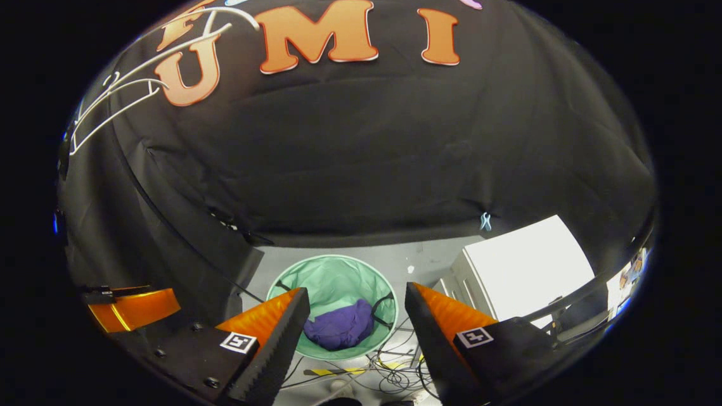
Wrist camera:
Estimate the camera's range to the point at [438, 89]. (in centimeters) 57.3 centimeters
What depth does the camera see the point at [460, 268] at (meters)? 0.560 meters
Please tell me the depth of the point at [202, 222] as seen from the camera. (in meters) 0.746 meters
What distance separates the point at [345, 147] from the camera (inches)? 28.4 inches
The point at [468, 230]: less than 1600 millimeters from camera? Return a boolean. True
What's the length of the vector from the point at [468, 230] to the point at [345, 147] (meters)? 1.028 meters
